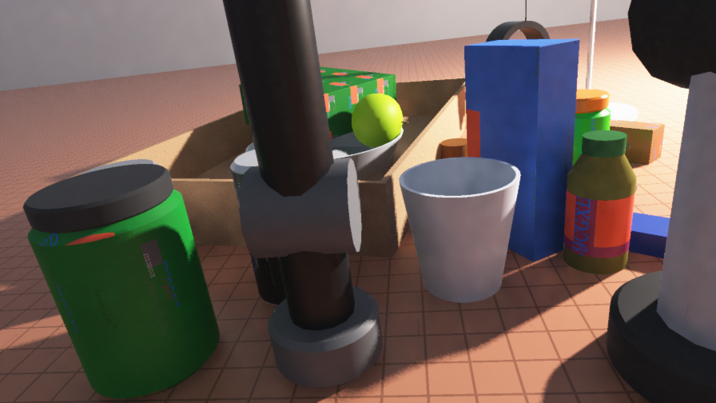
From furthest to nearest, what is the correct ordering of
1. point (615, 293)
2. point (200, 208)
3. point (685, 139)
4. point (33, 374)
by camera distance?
point (200, 208) → point (33, 374) → point (615, 293) → point (685, 139)

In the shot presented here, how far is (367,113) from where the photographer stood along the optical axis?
0.653 metres

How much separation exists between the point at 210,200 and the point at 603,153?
367mm

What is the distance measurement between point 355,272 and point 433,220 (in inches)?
4.65

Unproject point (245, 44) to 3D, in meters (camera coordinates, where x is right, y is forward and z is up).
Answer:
(-0.055, 0.227, 0.077)

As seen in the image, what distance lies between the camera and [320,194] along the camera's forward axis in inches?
10.00

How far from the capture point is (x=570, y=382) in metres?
0.273

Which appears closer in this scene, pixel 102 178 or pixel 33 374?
pixel 102 178

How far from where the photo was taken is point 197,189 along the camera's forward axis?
48.5cm

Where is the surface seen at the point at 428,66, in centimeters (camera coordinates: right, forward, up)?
(27.4, 179.2, 52.2)

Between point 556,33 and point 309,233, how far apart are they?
2.644 m

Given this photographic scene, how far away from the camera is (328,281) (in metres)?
0.279

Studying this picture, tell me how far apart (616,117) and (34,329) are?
813 millimetres

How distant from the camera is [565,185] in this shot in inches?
15.26

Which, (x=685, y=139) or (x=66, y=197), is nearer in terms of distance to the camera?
(x=685, y=139)

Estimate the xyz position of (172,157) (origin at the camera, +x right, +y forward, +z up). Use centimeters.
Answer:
(-28.3, 70.3, 6.7)

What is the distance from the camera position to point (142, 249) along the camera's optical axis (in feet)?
0.886

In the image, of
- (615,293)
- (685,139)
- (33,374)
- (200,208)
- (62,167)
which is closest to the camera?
(685,139)

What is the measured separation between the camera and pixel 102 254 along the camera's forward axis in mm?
259

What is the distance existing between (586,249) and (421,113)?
0.652m

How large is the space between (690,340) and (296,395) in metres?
0.224

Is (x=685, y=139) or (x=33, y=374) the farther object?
(x=33, y=374)

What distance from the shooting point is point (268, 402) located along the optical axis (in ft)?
0.937
